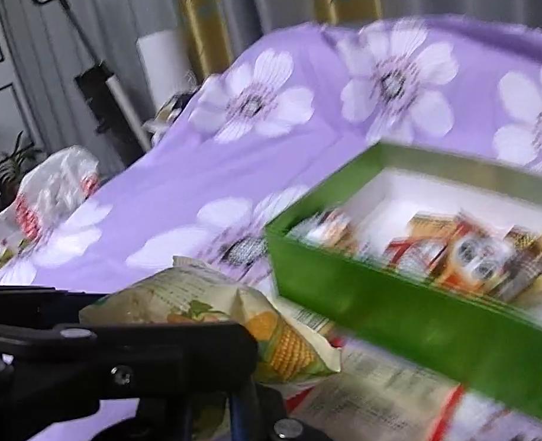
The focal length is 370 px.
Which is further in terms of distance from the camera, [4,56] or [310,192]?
[4,56]

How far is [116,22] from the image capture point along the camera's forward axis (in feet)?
4.331

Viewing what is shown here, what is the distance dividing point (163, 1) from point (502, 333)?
4.875 feet

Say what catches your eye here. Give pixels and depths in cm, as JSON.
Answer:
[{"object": "green box", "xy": [448, 330], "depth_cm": 17.5}]

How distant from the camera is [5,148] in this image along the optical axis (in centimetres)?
188.5

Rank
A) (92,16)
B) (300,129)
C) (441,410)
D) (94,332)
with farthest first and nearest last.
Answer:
(92,16) > (300,129) > (441,410) > (94,332)

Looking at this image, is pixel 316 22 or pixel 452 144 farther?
pixel 316 22

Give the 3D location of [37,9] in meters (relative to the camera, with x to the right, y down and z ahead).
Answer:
(-1.216, -1.250, 1.465)

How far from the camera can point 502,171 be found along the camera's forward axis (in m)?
0.288

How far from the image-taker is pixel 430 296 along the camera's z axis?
0.176 m

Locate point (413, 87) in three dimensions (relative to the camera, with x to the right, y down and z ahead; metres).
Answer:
(0.241, -0.224, 0.544)

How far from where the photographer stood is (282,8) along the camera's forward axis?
3.323ft

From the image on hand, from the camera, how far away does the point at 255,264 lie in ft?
1.084

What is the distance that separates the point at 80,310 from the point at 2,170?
235.2 cm

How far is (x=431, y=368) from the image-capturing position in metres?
0.195

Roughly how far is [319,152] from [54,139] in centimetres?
208.9

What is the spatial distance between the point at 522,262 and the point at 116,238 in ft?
1.330

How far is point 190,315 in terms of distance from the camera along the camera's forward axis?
0.360ft
